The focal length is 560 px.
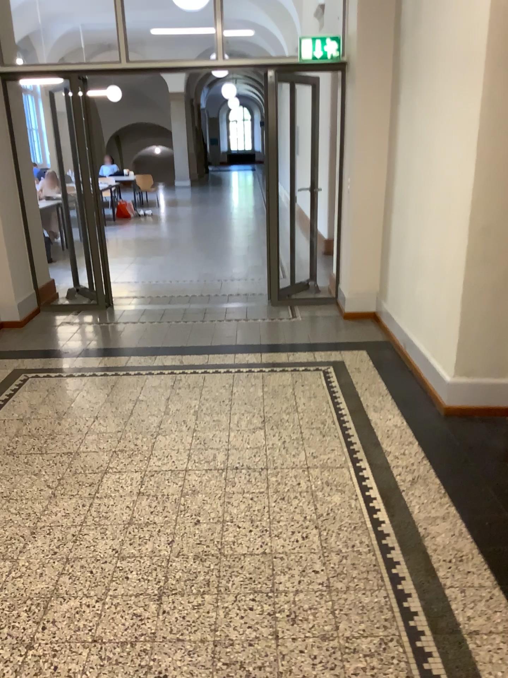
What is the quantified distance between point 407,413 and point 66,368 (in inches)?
95.1

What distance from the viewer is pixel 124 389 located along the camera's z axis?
3.74 meters

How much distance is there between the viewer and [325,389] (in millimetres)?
3682

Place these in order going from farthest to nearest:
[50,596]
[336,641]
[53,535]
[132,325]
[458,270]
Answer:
[132,325] → [458,270] → [53,535] → [50,596] → [336,641]

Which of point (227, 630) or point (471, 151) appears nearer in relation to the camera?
point (227, 630)

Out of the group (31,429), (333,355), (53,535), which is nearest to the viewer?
(53,535)

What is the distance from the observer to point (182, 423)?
3.27m

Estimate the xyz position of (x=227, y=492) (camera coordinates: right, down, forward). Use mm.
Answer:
(-118, 747, 2613)

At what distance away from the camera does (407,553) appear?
2.19 metres

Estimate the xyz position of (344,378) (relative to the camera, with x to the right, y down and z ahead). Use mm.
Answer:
(621, 321, 3838)

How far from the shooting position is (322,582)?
2053mm

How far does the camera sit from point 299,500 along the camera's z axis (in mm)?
2541

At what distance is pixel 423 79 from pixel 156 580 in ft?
11.0

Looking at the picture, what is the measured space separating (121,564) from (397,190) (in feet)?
11.5

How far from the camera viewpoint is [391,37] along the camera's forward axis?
4.43 meters

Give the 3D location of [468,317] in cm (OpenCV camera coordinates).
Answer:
(119, -8, 310)

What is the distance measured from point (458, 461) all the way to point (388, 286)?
2.21m

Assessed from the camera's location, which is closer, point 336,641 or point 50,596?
point 336,641

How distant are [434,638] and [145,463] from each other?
1569mm

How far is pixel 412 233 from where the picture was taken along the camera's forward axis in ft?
13.0

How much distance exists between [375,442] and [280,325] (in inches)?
80.7

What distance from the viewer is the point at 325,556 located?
7.18 ft

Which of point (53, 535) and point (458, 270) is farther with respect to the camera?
point (458, 270)
